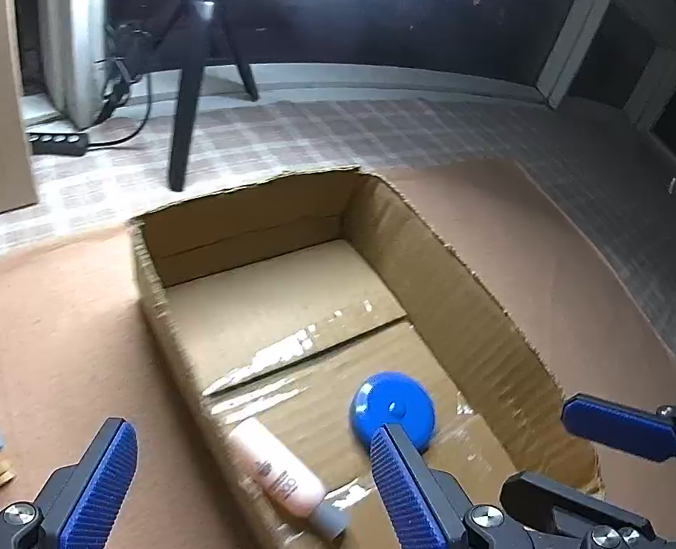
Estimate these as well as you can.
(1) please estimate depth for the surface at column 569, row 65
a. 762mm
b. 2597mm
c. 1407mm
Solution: a.
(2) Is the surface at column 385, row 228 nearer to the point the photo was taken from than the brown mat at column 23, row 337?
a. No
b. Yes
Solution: a.
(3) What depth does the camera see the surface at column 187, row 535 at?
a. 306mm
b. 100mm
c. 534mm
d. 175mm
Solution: d.
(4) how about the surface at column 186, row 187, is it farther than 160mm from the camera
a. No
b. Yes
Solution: b.
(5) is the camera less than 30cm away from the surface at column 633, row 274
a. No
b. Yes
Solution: a.
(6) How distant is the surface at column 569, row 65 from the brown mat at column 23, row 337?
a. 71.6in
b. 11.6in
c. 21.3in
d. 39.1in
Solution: d.
